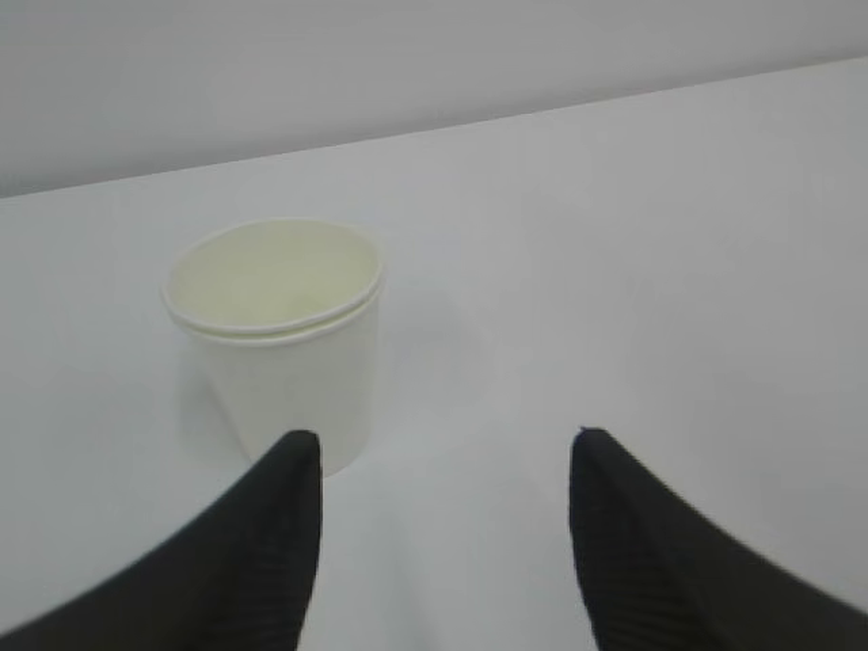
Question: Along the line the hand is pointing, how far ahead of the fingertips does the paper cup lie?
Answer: ~15.4 cm

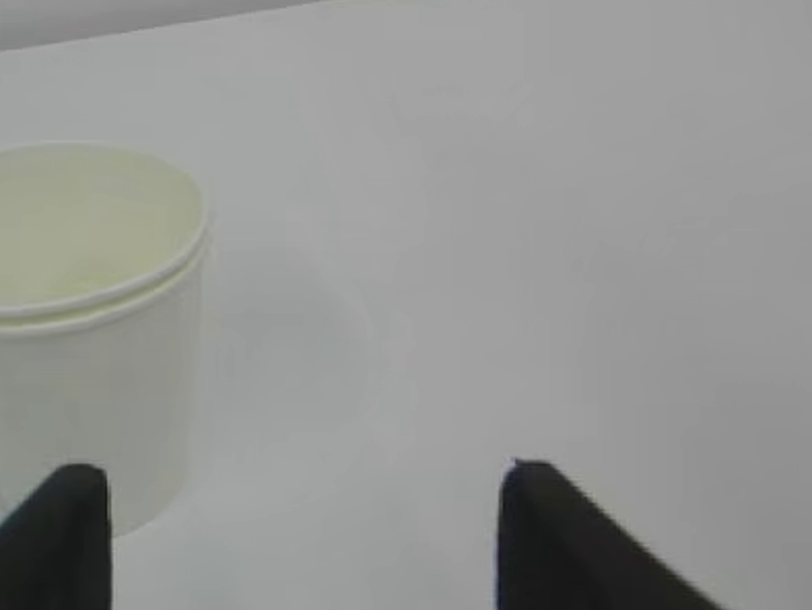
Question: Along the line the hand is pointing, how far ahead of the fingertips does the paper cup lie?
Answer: ~15.3 cm

